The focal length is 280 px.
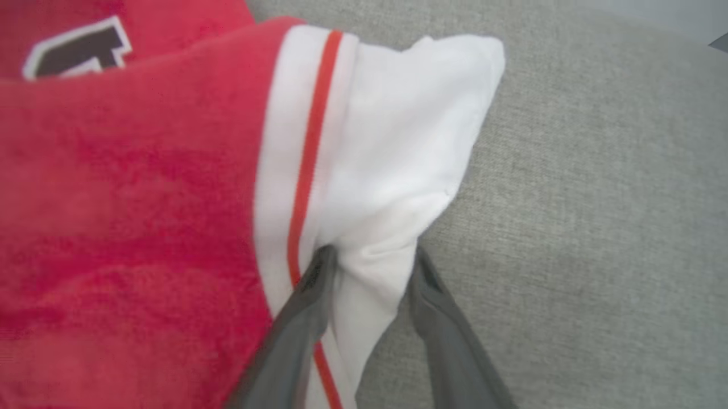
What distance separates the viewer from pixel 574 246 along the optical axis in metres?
0.126

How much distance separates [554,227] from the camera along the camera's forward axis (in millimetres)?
126

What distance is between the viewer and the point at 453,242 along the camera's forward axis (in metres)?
0.121

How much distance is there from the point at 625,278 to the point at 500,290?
0.211 ft

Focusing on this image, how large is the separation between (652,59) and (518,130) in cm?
10.6

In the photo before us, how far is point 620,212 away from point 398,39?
138 millimetres

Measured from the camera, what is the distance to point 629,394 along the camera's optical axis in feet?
0.386

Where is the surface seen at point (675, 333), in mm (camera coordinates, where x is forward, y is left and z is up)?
(125, -149, -61)

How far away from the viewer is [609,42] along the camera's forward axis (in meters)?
0.153

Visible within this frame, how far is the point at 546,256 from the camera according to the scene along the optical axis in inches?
4.87

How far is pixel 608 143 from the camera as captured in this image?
0.454 feet

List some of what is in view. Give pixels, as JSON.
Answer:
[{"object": "white sleeve", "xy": [397, 125]}]

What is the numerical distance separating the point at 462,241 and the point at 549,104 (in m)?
0.086

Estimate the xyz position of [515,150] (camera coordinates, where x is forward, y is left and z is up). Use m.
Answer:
(0.132, -0.072, 0.026)

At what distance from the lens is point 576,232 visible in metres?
0.127
